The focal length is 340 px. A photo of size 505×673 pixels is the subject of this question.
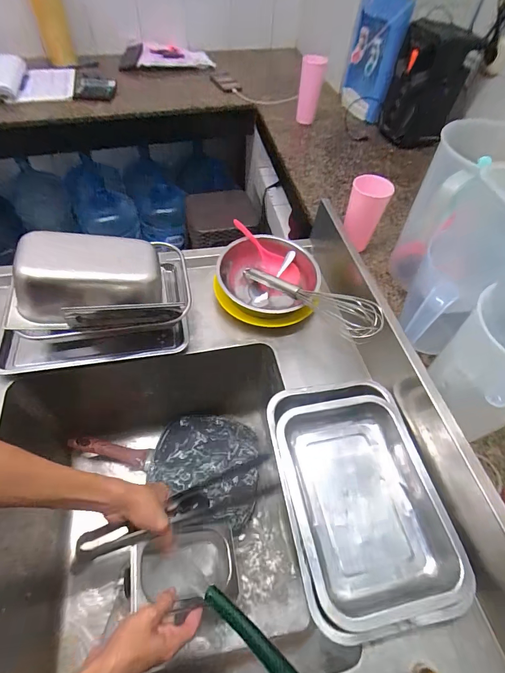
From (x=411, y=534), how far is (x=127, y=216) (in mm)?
1623

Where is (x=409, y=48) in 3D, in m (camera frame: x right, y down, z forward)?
(0.482, -0.888, 1.037)

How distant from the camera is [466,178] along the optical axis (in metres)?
0.50

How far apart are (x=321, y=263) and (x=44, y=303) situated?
23.76 inches

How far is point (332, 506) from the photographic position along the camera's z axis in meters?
0.48

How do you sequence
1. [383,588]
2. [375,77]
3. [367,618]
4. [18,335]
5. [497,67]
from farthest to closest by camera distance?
[375,77]
[497,67]
[18,335]
[383,588]
[367,618]

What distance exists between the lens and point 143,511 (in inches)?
18.56

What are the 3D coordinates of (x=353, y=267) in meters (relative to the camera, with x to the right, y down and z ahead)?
(0.239, -0.164, 0.795)

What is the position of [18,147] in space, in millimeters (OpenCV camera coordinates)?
(-829, -668, 1191)

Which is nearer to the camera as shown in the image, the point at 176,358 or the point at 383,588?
the point at 383,588

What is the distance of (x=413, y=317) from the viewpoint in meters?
0.52

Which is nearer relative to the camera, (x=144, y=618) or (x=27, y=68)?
(x=144, y=618)

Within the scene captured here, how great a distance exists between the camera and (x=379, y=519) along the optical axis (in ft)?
1.57

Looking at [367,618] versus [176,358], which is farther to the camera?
[176,358]

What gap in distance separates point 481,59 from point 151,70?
1129 millimetres

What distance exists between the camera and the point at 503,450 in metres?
0.52

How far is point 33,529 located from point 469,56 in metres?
1.66

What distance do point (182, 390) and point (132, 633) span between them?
1.486 ft

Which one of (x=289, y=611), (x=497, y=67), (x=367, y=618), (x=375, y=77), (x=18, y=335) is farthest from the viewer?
(x=375, y=77)

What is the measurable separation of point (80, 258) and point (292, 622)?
0.75m

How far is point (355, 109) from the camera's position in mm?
1148

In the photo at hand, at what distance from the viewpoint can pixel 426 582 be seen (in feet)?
1.36

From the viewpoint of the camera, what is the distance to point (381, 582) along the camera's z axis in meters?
0.42
